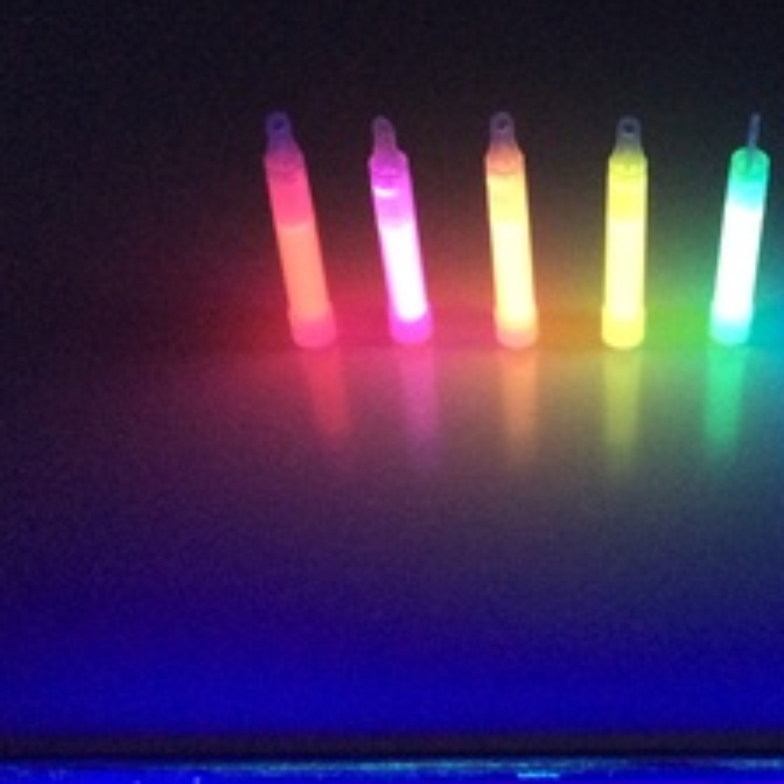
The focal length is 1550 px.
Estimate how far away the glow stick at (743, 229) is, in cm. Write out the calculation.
Edge pixels: (754, 113), (728, 346)
Actual span ~ 7.9 cm
Span in pixels = sqrt((754 - 728)**2 + (346 - 113)**2) = 234 px
Depth = focal length * actual span / span in pixels = 1550 * 7.9 / 234 = 52.3 cm
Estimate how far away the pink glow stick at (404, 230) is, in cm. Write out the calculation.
Edge pixels: (381, 116), (414, 344)
Actual span ~ 7.7 cm
Span in pixels = sqrt((414 - 381)**2 + (344 - 116)**2) = 230 px
Depth = focal length * actual span / span in pixels = 1550 * 7.7 / 230 = 51.9 cm
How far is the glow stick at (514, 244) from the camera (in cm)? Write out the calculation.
Edge pixels: (502, 111), (517, 349)
Actual span ~ 8.0 cm
Span in pixels = sqrt((517 - 502)**2 + (349 - 111)**2) = 238 px
Depth = focal length * actual span / span in pixels = 1550 * 8.0 / 238 = 52.1 cm
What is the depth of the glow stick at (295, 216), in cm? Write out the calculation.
Edge pixels: (274, 113), (316, 349)
Actual span ~ 8.0 cm
Span in pixels = sqrt((316 - 274)**2 + (349 - 113)**2) = 240 px
Depth = focal length * actual span / span in pixels = 1550 * 8.0 / 240 = 51.7 cm
